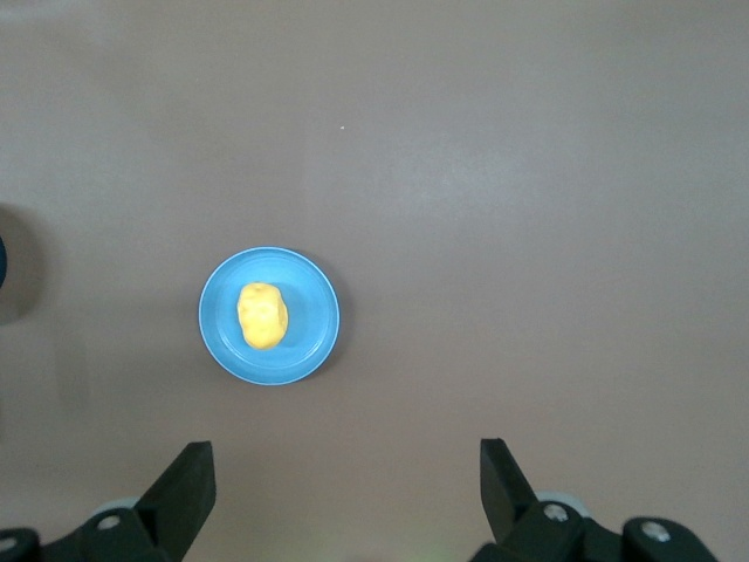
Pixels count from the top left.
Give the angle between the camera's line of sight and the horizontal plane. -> 84 degrees.
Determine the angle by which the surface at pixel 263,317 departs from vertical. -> 83 degrees.
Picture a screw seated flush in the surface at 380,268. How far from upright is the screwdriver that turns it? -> 0 degrees.
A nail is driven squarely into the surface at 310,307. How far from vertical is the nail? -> 6 degrees.
